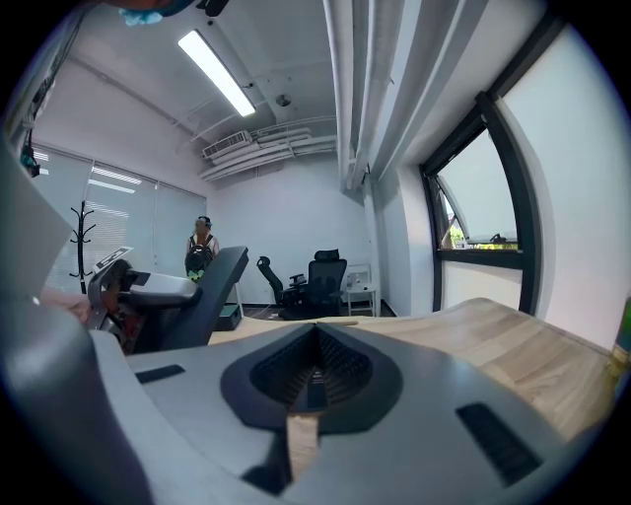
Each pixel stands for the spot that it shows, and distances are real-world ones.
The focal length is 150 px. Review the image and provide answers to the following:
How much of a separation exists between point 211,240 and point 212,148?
5.717ft

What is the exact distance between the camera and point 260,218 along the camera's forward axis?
2537mm

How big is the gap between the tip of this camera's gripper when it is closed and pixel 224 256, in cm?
13.0

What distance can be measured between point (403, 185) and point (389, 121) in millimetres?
565

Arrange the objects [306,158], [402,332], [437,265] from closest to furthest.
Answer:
[402,332] → [437,265] → [306,158]

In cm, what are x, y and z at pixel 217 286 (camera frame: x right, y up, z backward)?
(-9.9, -3.6, -13.3)

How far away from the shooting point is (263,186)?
8.335 ft

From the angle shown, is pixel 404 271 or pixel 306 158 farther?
pixel 306 158

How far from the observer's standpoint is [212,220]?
8.881 ft

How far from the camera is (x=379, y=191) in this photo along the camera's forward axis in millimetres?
1922

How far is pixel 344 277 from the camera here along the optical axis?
216.9 cm

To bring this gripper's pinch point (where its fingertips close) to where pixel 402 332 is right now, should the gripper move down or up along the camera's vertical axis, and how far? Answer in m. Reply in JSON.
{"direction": "down", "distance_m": 0.208}

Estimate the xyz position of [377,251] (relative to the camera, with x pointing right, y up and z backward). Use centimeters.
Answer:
(78.6, 0.0, -180.2)

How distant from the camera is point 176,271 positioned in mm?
1902

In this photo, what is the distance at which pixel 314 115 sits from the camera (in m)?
1.897

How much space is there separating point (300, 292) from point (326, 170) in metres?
2.009

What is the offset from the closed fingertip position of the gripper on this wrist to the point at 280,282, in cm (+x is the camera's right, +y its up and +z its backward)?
(-51.5, -42.5, -208.3)

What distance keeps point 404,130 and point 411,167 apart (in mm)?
380

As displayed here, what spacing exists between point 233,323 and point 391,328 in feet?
1.955

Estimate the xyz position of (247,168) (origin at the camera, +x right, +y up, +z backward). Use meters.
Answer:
(-1.205, 1.491, -2.343)

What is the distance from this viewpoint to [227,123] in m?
1.841

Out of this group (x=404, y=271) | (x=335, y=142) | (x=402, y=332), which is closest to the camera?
(x=402, y=332)

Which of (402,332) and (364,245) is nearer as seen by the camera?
(402,332)

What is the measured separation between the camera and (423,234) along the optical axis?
45.54 inches

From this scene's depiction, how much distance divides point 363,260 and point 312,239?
2.893ft

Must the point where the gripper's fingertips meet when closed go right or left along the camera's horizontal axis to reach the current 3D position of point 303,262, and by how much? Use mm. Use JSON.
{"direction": "left", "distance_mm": 187}

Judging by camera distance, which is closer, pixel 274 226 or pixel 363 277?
pixel 363 277
